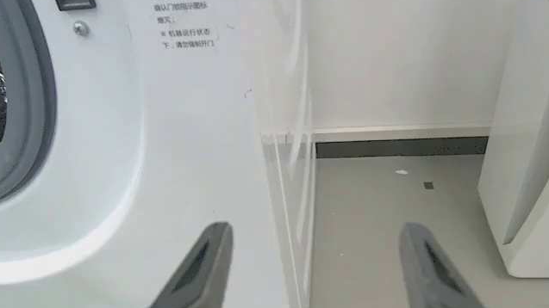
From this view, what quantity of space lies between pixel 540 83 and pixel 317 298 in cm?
42.2

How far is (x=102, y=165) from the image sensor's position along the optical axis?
34.5cm

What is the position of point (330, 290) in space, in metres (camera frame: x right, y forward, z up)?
(0.088, 0.648, -0.216)

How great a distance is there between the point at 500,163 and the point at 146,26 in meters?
0.558

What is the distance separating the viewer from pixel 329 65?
0.836 metres

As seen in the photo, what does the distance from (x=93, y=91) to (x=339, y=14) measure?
1.848ft

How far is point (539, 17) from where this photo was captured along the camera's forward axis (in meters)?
0.491

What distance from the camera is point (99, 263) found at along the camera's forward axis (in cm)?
38.4

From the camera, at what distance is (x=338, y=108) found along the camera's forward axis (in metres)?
0.890

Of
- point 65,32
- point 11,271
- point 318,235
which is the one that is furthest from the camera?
point 318,235

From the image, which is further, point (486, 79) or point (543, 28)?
point (486, 79)

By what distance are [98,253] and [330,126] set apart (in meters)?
0.623

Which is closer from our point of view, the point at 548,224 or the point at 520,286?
the point at 548,224

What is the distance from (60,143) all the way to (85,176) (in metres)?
0.032

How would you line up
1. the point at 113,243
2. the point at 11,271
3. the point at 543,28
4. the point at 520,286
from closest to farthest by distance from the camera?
the point at 113,243 < the point at 11,271 < the point at 543,28 < the point at 520,286

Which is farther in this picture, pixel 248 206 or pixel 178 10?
pixel 248 206

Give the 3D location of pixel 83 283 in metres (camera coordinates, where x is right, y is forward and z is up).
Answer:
(-0.183, 0.406, -0.124)

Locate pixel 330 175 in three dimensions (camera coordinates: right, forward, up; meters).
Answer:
(0.120, 0.908, -0.047)

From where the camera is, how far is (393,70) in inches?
32.30

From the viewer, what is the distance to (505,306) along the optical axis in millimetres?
574

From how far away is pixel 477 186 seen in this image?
31.56 inches

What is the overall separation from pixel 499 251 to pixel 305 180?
326 millimetres

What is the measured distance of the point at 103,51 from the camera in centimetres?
28.8
